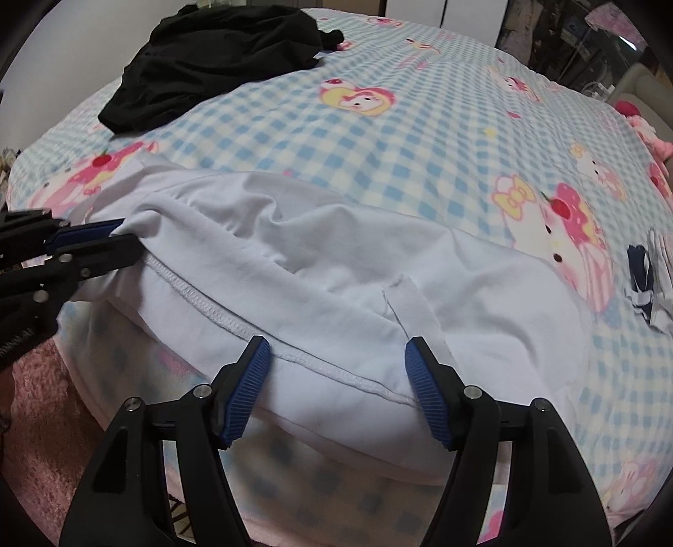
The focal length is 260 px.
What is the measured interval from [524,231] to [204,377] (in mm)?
277

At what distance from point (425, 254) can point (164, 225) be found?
140 millimetres

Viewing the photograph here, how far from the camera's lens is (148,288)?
0.116 meters

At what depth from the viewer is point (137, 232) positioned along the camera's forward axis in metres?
0.110

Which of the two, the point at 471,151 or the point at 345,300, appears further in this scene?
the point at 471,151

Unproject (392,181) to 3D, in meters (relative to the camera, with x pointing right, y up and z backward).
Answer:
(0.048, 0.077, -0.201)

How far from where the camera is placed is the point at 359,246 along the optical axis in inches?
5.12

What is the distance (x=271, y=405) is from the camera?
0.334 feet

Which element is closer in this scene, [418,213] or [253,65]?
[418,213]

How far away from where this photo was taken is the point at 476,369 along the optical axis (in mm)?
104

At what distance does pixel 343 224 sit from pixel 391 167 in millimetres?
114

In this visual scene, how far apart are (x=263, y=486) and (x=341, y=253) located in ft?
0.454

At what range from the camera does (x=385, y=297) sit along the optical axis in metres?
0.126

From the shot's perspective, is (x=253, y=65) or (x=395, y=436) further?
(x=253, y=65)

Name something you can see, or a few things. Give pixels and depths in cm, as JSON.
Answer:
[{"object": "white T-shirt", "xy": [320, 269], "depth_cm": 12.9}]

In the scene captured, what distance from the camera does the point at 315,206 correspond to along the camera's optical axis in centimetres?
13.5

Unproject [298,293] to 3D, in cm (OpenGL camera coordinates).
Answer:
(-1.7, -0.9, -11.9)

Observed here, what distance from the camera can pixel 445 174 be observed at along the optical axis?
21.3 centimetres
